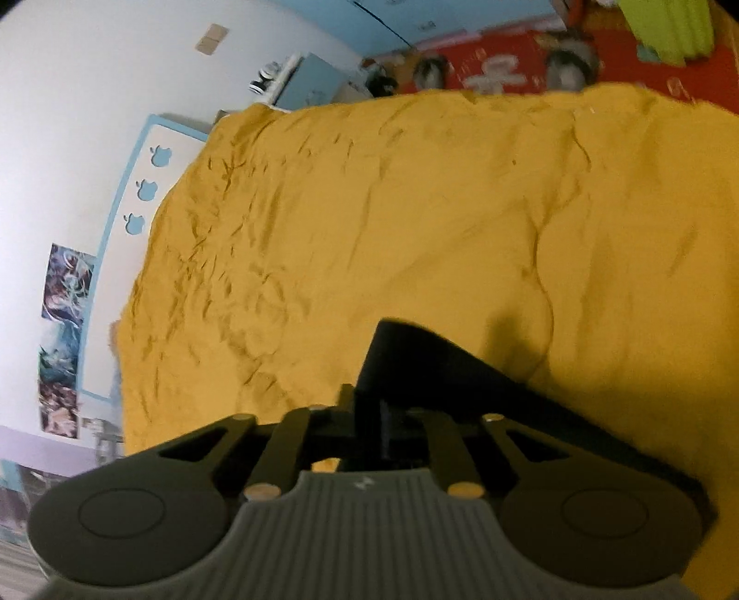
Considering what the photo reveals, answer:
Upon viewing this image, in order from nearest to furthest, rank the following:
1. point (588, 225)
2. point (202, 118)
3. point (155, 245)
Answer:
1. point (588, 225)
2. point (155, 245)
3. point (202, 118)

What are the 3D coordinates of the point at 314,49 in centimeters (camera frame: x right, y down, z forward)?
(-27.9, -144.8, 151.7)

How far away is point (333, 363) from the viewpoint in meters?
0.34

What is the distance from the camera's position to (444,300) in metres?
0.25

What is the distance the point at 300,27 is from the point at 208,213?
4.336 ft

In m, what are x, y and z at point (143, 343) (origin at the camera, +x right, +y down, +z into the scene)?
(-0.872, 0.133, 1.172)

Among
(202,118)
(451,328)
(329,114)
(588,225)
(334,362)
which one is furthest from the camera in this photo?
(202,118)

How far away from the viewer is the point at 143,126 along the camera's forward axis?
1.26 meters

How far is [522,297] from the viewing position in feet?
0.65

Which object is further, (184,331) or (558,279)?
(184,331)

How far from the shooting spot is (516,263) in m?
0.21

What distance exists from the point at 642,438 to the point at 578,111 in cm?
23.9

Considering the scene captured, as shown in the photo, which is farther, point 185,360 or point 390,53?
point 390,53

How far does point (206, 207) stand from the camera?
3.290 ft

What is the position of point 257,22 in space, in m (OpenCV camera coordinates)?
(-0.565, -1.518, 1.296)

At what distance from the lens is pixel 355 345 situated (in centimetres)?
31.7

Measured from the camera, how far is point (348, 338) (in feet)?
1.09

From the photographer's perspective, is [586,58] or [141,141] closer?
[586,58]

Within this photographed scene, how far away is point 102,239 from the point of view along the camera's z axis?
136.1cm

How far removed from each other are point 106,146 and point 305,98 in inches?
40.19

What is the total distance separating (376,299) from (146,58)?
1.82m

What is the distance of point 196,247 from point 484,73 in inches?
47.14

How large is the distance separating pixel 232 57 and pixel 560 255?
188.5 centimetres
